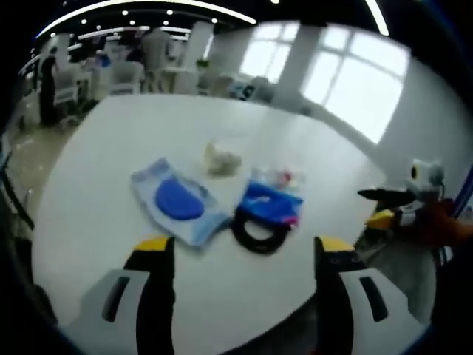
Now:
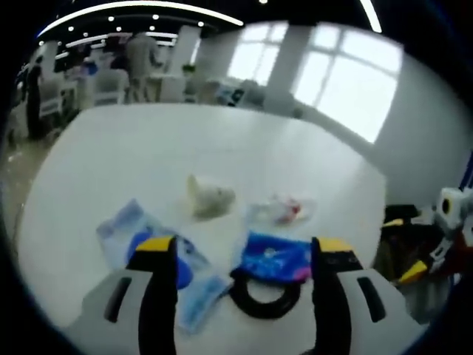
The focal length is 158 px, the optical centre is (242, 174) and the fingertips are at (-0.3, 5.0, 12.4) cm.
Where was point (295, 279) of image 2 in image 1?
[282, 223]
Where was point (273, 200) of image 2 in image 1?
[271, 167]
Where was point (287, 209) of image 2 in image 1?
[281, 176]
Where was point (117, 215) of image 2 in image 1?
[148, 167]
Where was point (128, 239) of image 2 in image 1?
[158, 183]
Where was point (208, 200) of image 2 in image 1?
[221, 160]
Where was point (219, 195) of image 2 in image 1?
[230, 158]
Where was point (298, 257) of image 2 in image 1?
[287, 207]
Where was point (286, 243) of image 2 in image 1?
[278, 195]
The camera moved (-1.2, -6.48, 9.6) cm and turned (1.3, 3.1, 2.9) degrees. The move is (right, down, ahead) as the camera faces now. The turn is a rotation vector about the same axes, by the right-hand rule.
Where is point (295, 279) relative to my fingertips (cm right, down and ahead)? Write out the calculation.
Match in image 1: (282, 223)
Lens distortion: too large to triangulate
Depth by eye ≈ 18.8 cm
Right of the camera ≈ 7.9 cm
Down from the camera ≈ 15.8 cm
From the fingertips = (right, down, depth) - fingertips = (7.9, 15.8, 18.8) - (-0.3, 5.0, 12.4) = (8.2, 10.8, 6.4) cm
If I closed now, would that point be between the fingertips? no
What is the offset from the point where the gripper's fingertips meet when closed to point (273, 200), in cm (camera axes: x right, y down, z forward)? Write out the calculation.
Match in image 1: (271, 167)
Lens distortion: small
With the camera's turn undone = (271, 167) rotated by (-1.3, -3.1, -2.9) degrees = (262, 169)
Parallax in y = 169 - 200 = -31 px
Pixels from centre = 169 - 174 = -5 px
Depth = (focal length · move down - pixels from centre · move ahead) / parallax = (158 · (-6.48) - (-5) · 9.6) / (-31) = (-1023.84 - (-48)) / (-31) = -975.84 / (-31) = 31.5 cm
Right of the camera ≈ 6.3 cm
Down from the camera ≈ 5.4 cm
From the fingertips = (right, down, depth) - fingertips = (6.3, 5.4, 31.5) - (-0.3, 5.0, 12.4) = (6.6, 0.4, 19.1) cm
If I closed now, would that point be between the fingertips? no
